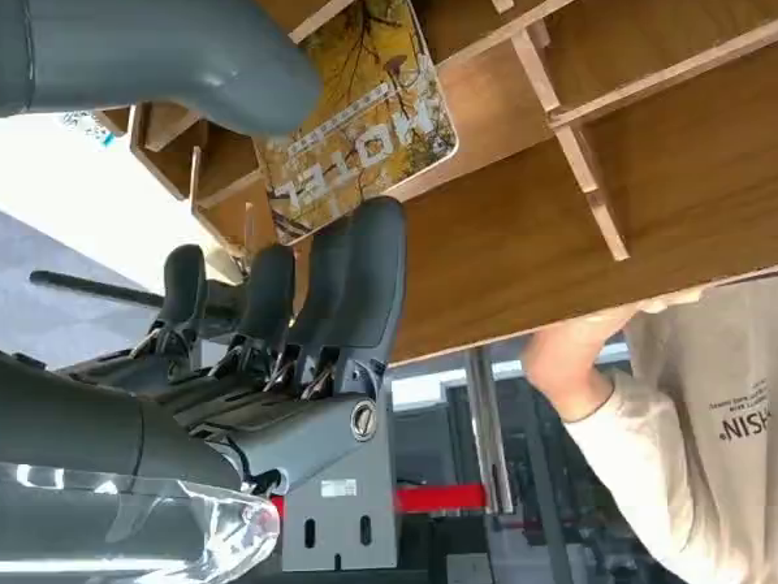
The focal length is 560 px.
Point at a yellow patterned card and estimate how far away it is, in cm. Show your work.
Pixel: (376, 134)
Opposite edges: (259, 154), (430, 59)
Apparent size = √((430 − 259)² + (154 − 59)²) = 196 px
Real size ≈ 5.1 cm
Depth = focal length × real size / apparent size = 560 × 5.1 / 196 = 14.6 cm
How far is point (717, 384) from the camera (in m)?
0.64
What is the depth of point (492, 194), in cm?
19.1
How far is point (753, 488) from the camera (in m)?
0.60
